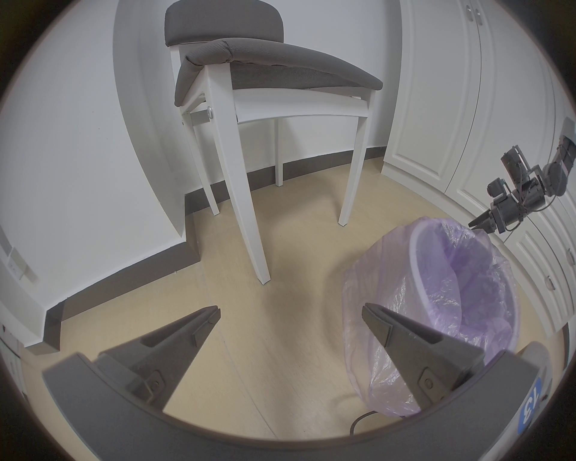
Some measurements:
the surface at <346, 202> minus the surface at <248, 317> depth (millimetres):
141
depth of the surface at <408, 296> (millimetres):
132
depth of the surface at <294, 252> (millimetres):
458
